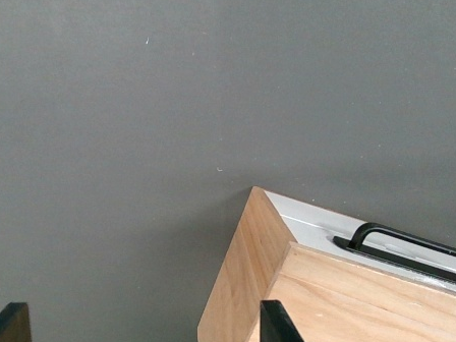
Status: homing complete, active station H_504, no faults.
Query: For alignment with the handle seen at x=422, y=246, would you move the gripper left or right?
Result: right
Query: How far across, left or right, is the box seen at x=250, y=305 from the jaws (cm)? Round it.
Result: 10 cm to the right
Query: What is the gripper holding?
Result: The gripper doesn't appear to be holding anything.
Query: if the hand moves 19 cm straight ahead, does it still fall short of the box seen at x=250, y=305
(yes/no)
Result: yes
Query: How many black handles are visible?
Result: Just one.
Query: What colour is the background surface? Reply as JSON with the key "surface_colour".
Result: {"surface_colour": "grey"}
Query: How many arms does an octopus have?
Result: Eight arms.
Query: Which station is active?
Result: The active station is H_504.
